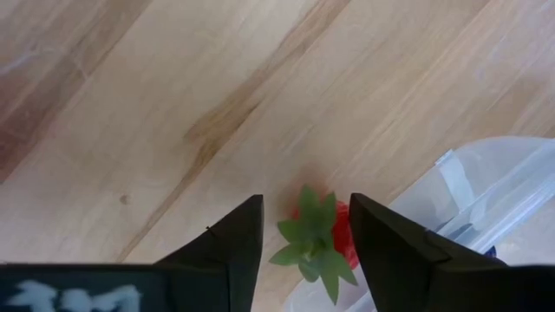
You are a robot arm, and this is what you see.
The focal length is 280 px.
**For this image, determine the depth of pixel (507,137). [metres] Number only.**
0.155

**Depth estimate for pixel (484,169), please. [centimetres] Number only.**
15.6

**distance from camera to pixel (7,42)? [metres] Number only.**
0.079

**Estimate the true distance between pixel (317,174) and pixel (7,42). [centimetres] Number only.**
11.3

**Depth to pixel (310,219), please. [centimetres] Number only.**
12.5

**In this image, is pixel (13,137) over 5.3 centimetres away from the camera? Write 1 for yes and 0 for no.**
1

